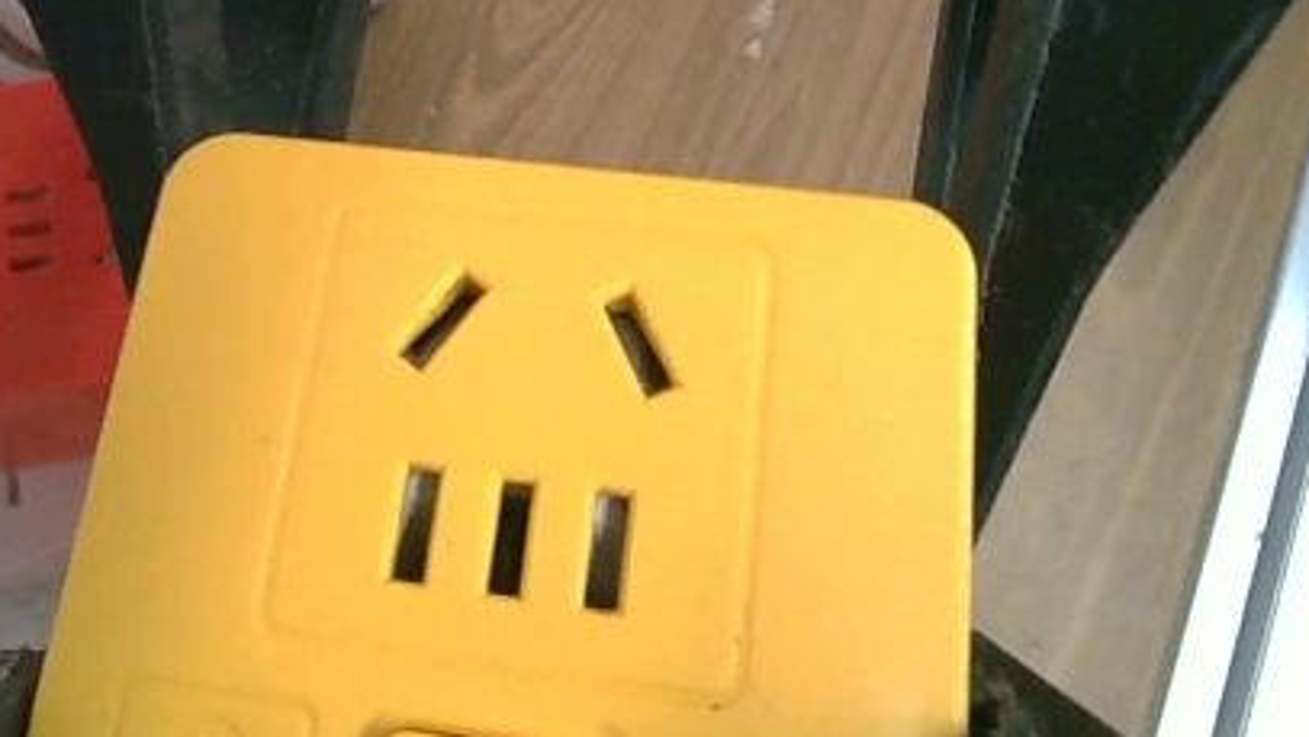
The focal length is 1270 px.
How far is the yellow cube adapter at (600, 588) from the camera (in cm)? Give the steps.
Physical span ≈ 5.9 cm
Opposite edges: (68, 579), (965, 595)
Apparent span = √((965 - 68)² + (595 - 579)²) = 897 px
Depth = focal length × physical span / apparent span = 1270 × 5.9 / 897 = 8.4 cm
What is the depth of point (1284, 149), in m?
0.324
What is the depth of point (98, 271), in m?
0.219
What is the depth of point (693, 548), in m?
0.082
